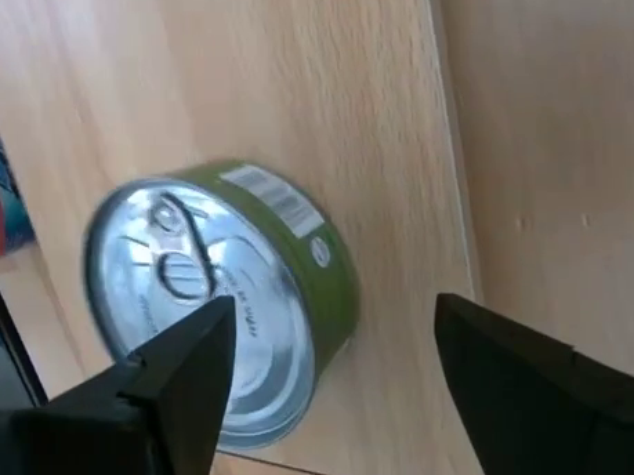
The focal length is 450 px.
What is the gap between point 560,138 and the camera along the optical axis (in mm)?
148

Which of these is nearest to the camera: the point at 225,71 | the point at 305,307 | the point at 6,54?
the point at 305,307

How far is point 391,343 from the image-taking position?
146 mm

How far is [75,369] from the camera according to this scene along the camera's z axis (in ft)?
1.034

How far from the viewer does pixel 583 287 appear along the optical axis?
158 millimetres

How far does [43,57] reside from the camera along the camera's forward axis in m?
0.174

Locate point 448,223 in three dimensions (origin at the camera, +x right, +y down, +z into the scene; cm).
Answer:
(3.6, -0.4, 12.7)

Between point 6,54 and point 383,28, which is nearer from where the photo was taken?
point 383,28

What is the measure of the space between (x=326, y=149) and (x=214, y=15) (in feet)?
0.181

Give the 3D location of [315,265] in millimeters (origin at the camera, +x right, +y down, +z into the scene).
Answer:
(-1, 8, 127)

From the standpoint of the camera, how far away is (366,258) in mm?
141

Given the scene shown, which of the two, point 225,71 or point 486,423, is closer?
point 486,423

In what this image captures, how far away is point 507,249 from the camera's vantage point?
16.5 centimetres

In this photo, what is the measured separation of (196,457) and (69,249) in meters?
0.162

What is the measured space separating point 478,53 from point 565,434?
0.124 m

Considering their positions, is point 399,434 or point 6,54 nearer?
point 399,434

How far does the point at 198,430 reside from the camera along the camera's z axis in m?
0.074

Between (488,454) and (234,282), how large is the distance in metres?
0.074

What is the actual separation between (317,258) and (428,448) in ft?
0.257

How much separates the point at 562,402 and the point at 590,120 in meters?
0.110

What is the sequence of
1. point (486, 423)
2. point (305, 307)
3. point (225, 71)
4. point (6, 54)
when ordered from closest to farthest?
point (486, 423) → point (305, 307) → point (225, 71) → point (6, 54)

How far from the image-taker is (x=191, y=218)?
0.126 m

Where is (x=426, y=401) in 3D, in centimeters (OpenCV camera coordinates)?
(3.5, 5.3, 14.7)
